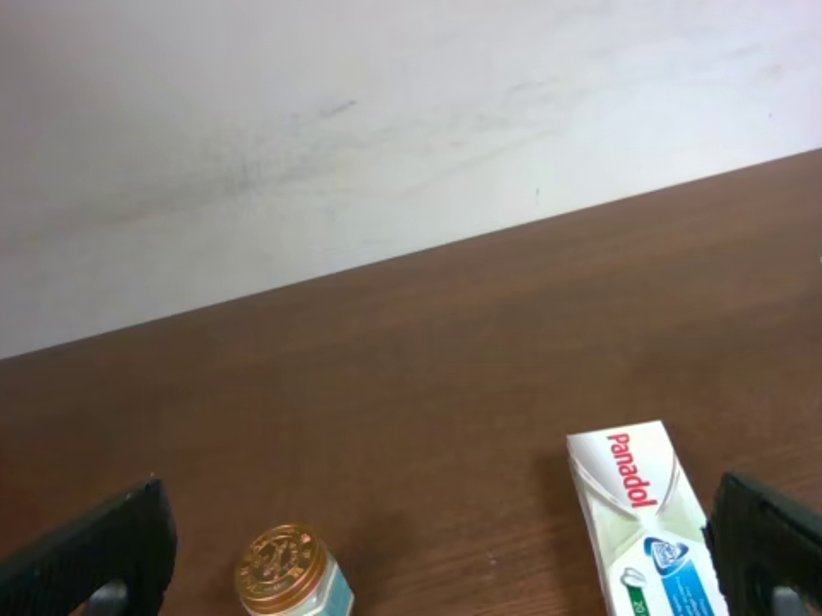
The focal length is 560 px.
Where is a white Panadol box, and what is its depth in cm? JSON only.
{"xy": [651, 522], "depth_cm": 24.2}
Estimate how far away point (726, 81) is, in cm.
57.9
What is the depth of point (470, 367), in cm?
42.4
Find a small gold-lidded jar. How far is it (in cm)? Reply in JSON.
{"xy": [288, 574], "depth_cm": 23.4}
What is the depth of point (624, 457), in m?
0.28
